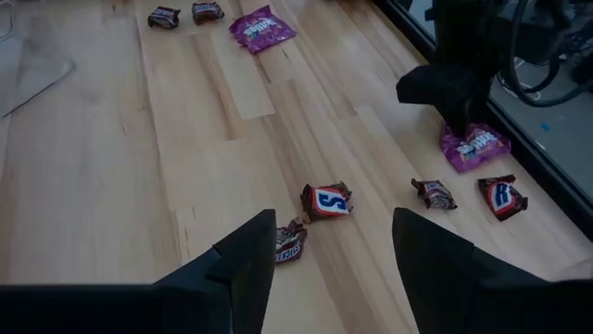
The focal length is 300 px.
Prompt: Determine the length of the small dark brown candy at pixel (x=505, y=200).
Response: 4.2 cm

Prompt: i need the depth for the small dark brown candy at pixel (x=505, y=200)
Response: 30.0 cm

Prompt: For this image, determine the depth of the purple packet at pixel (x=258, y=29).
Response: 43.3 cm

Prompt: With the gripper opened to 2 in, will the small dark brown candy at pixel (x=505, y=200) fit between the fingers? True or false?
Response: True

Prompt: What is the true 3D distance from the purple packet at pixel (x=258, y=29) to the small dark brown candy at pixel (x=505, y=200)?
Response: 37.8 cm

